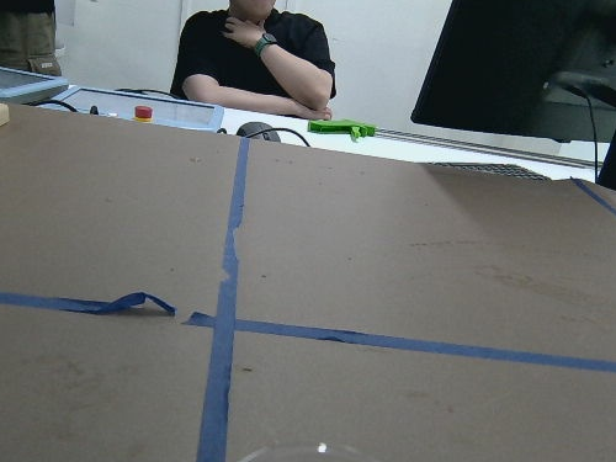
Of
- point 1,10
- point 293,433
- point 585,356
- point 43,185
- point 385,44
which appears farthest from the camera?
point 385,44

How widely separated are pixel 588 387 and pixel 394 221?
21.7 cm

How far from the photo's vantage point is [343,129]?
1277 millimetres

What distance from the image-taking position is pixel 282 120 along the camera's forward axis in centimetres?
128.8

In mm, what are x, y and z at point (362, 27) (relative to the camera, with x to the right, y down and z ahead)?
(230, -859, 2461)

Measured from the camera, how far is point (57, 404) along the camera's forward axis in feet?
0.70

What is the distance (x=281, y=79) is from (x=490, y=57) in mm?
944

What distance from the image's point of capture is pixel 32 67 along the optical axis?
5.033ft

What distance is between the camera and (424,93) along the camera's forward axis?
0.72 m

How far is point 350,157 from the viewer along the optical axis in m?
0.65

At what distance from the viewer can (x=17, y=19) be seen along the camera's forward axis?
146.9 centimetres

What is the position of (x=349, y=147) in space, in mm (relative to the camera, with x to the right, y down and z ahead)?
(82, -168, 1156)

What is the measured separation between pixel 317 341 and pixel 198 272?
0.09m

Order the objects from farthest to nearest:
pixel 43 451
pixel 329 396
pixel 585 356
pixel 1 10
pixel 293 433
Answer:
pixel 1 10 → pixel 585 356 → pixel 329 396 → pixel 293 433 → pixel 43 451

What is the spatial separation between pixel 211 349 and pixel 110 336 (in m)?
0.05

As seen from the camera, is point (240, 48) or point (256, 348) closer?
point (256, 348)

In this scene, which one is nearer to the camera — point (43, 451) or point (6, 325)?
point (43, 451)

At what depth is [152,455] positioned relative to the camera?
19.9cm

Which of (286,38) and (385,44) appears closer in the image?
(286,38)

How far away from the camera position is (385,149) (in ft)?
3.91

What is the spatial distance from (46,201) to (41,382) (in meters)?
0.20

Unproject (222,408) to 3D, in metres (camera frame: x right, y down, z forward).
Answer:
(-0.035, 0.073, 0.229)

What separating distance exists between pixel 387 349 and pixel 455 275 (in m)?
0.12
